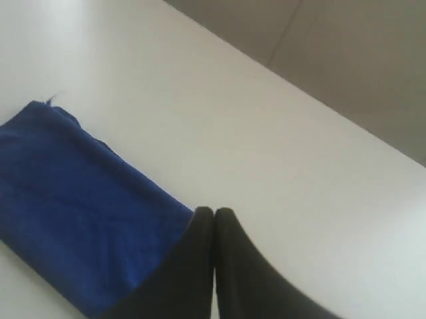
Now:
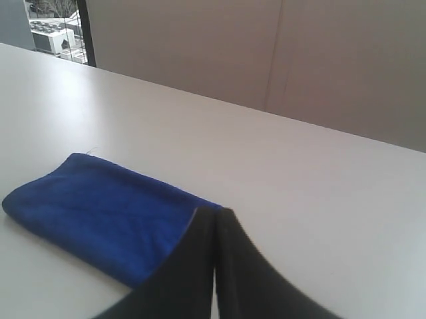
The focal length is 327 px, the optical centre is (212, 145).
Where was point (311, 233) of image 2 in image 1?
[290, 266]
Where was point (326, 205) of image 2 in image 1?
[314, 229]
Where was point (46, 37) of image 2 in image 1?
out of view
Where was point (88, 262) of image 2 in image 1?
[33, 269]
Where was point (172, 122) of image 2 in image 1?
[163, 71]
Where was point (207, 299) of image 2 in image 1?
on the gripper
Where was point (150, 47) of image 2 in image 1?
out of view
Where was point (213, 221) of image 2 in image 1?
on the gripper
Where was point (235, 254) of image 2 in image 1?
on the gripper
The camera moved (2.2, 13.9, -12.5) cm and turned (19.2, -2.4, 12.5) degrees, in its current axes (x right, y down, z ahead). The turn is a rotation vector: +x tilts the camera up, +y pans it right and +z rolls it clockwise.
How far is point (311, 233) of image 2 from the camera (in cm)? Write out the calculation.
Same point in image 1: (290, 266)
Lens distortion: small
With the camera's turn undone = (290, 266) rotated by (-19.2, 2.4, -12.5) degrees = (366, 388)
Disparity in y = 388 - 233 = 155 px
Pixels from centre = 388 - 145 = 243 px
Depth = (focal length * move down - pixels from centre * move ahead) / disparity = (327 * 13.9 - 243 * (-12.5)) / 155 = (4545.3 - (-3037.5)) / 155 = 7582.8 / 155 = 48.9 cm
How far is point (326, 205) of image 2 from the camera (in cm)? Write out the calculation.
Same point in image 1: (314, 229)
Lens distortion: small
With the camera's turn undone = (314, 229) rotated by (-19.2, 2.4, -12.5) degrees = (378, 332)
Disparity in y = 332 - 205 = 127 px
Pixels from centre = 332 - 145 = 187 px
Depth = (focal length * move down - pixels from centre * move ahead) / disparity = (327 * 13.9 - 187 * (-12.5)) / 127 = (4545.3 - (-2337.5)) / 127 = 6882.8 / 127 = 54.2 cm
